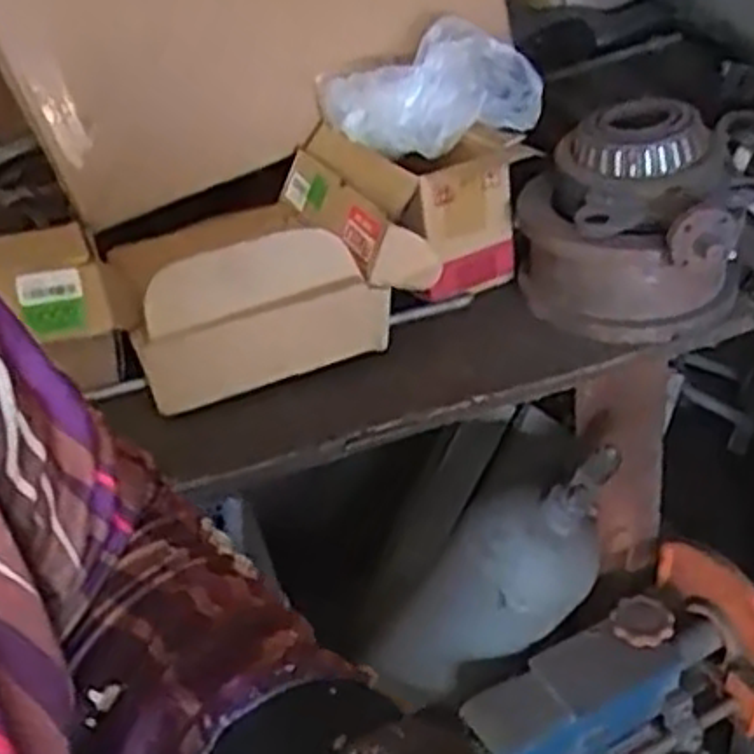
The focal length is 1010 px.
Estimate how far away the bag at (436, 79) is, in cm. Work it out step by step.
Edges: (325, 120), (528, 61)
True size ~ 22.0 cm
Size in the image = sqrt((528 - 325)**2 + (120 - 61)**2) = 211 px
Distance from the camera = focal length * true size / size in the image = 1010 * 22.0 / 211 = 105.3 cm
